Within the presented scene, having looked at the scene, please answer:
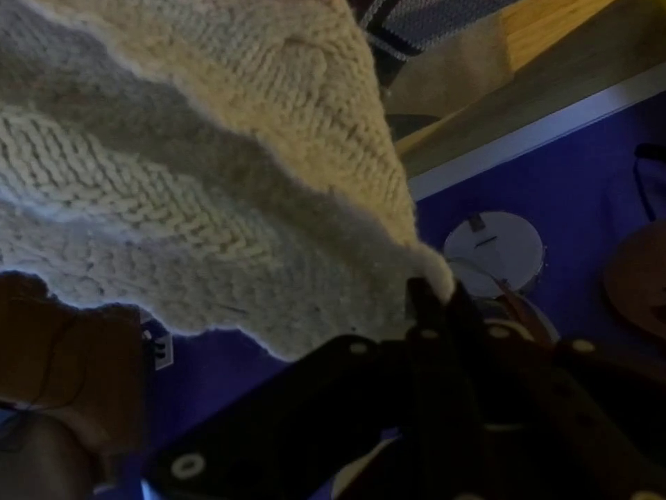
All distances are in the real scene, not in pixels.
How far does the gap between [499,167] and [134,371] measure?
4.626 feet

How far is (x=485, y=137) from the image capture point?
5.839 feet

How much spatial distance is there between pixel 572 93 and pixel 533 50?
1.035 ft

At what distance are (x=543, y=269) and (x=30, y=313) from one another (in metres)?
1.476

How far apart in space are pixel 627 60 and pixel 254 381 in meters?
1.587

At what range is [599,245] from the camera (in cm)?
153.4

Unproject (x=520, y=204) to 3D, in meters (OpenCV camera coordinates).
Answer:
(0.634, -0.153, 1.707)

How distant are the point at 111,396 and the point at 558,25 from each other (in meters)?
1.656

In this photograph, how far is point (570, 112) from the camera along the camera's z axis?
5.634ft

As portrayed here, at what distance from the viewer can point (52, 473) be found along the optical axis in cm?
135.8

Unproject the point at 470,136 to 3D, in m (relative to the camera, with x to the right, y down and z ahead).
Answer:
(0.477, -0.393, 1.756)

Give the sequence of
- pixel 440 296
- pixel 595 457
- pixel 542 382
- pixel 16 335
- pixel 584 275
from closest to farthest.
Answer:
1. pixel 595 457
2. pixel 542 382
3. pixel 440 296
4. pixel 16 335
5. pixel 584 275

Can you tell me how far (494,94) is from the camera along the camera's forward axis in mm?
1590

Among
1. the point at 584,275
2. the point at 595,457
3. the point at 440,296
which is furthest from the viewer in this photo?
the point at 584,275

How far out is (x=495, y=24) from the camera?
51.89 inches

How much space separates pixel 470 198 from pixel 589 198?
1.247 ft

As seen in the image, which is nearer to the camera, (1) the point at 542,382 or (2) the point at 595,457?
(2) the point at 595,457

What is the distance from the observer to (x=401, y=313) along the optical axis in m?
0.186

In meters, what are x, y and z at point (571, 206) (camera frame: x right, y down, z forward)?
(0.772, -0.140, 1.630)

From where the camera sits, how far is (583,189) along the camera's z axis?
5.376ft

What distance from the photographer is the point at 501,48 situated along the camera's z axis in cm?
139.7

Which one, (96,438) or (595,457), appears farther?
(96,438)

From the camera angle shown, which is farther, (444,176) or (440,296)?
(444,176)
